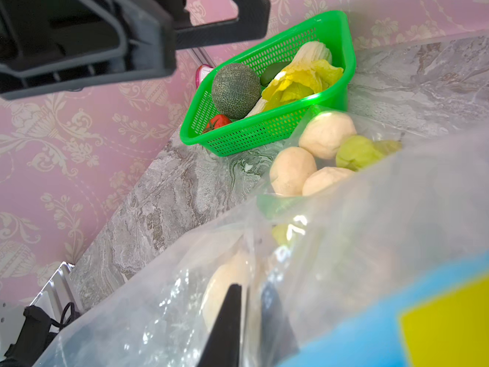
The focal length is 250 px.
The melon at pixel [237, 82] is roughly 105 millimetres across.
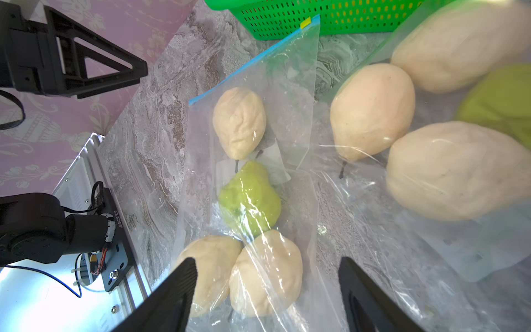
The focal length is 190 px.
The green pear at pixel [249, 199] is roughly 68 millimetres across.
